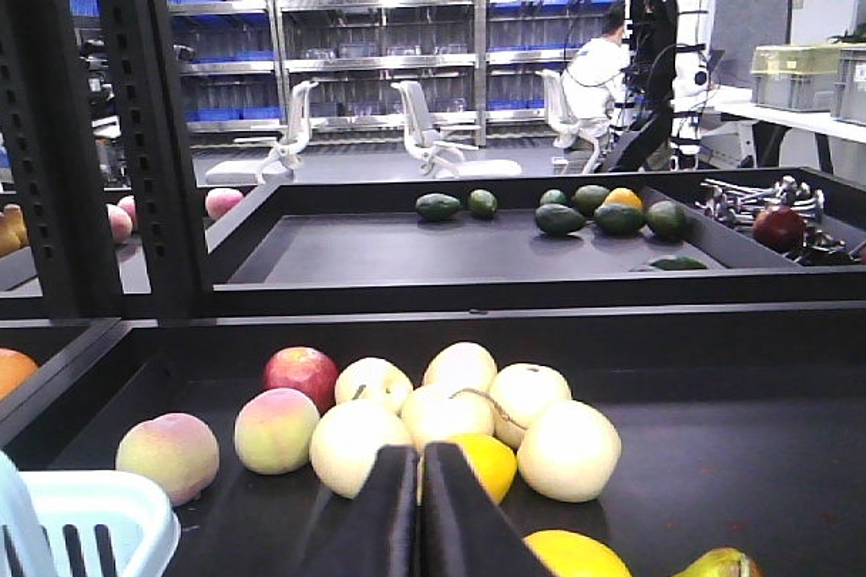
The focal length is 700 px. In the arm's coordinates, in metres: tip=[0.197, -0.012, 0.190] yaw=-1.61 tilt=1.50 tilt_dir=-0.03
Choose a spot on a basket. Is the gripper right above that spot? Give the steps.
Basket: pixel (67, 552)
Spot straight below the gripper: below the picture
Error right in the picture ≈ -0.177 m
Error up in the picture ≈ 0.189 m
Picture right, in the arm's axes = (cos(yaw), sin(yaw)) = (cos(-1.61), sin(-1.61)) = (-0.039, -0.999)
Picture up, in the arm's axes = (-sin(yaw), cos(yaw)) = (0.999, -0.039)
Move = error right * picture right + error up * picture up = -0.177 * (-0.039, -0.999) + 0.189 * (0.999, -0.039) = (0.196, 0.169) m
New position = tip + move = (0.197, -0.012) + (0.196, 0.169) = (0.393, 0.157) m
Distance to move = sqrt(0.196^2 + 0.169^2) = 0.259 m
Lined up (within 0.02 m)? 0.259 >= 0.02, so no
